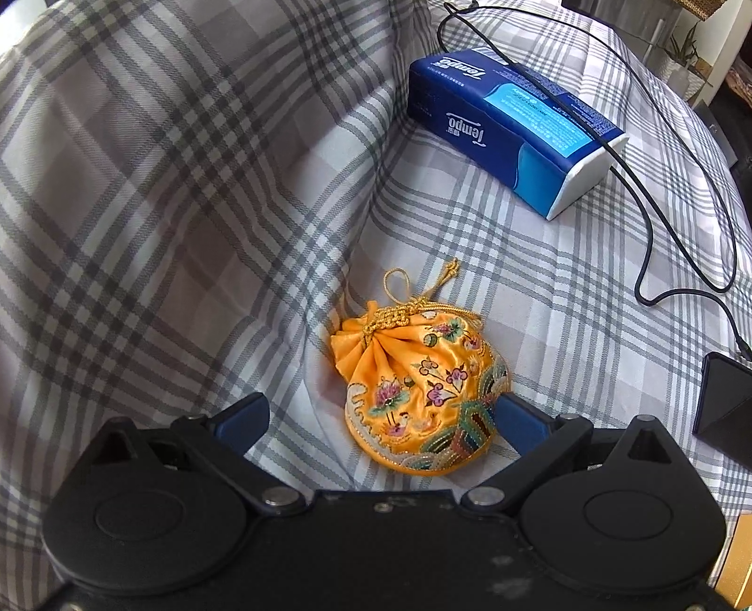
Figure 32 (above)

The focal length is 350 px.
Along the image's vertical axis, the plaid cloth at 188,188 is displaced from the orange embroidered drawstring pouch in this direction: up.
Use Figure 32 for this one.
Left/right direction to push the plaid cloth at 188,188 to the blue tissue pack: right.
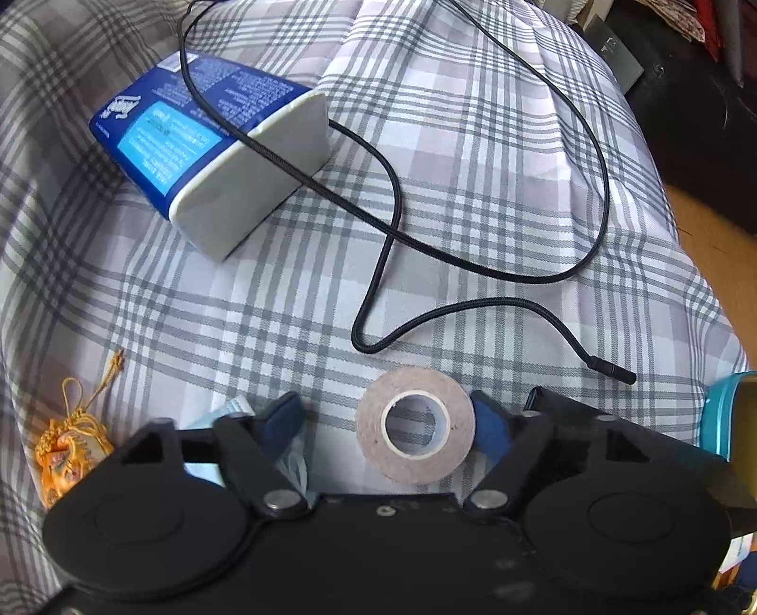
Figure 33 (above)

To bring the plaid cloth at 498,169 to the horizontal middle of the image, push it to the left.
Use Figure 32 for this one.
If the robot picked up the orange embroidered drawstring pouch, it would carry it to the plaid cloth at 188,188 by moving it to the left in the frame.
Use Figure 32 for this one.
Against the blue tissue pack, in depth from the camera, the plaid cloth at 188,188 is closer.
